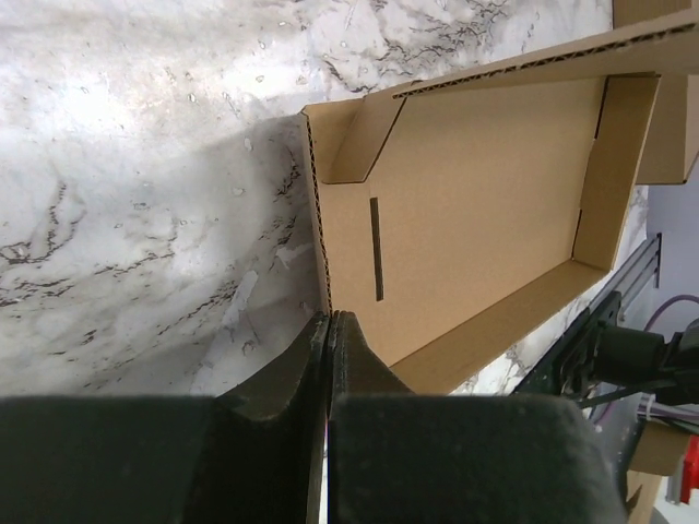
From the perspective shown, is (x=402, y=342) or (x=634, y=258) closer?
(x=402, y=342)

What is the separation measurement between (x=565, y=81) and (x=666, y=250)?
0.56m

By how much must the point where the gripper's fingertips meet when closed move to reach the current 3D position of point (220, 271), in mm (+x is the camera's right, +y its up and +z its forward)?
(-40, 17, 1)

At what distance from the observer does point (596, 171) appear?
0.29 m

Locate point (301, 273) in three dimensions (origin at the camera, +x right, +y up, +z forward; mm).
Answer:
(-21, -2, 176)

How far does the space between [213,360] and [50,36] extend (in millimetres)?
106

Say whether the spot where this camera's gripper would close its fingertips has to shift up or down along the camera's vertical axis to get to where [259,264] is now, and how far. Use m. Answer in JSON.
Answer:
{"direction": "up", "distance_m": 0.020}

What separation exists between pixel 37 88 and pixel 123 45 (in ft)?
0.09

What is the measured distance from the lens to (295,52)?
16.1cm

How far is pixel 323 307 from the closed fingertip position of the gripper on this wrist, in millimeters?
27

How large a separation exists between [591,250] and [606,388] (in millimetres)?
307

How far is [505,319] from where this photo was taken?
25.4 centimetres

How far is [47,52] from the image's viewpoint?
10.8 cm

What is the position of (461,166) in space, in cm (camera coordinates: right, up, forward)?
(5.3, 5.0, 21.1)

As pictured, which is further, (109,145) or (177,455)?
(109,145)

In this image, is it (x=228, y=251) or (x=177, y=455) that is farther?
(x=228, y=251)

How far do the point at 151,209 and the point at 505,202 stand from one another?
0.19 m

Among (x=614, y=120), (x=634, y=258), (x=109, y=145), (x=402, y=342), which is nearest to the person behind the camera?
(x=109, y=145)

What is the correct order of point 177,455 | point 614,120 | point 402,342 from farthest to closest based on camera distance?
point 614,120, point 402,342, point 177,455

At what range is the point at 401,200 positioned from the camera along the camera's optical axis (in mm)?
192

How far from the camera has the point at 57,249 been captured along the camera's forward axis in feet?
0.38

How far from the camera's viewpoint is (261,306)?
0.537 ft

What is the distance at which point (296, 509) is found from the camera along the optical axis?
0.226 ft

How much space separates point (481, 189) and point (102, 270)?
0.18 metres

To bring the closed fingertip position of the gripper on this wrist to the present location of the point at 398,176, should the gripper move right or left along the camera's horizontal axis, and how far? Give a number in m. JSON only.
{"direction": "right", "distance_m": 0.027}

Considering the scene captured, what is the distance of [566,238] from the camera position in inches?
11.94

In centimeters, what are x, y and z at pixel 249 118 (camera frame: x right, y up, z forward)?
(-3.7, 5.3, 15.1)
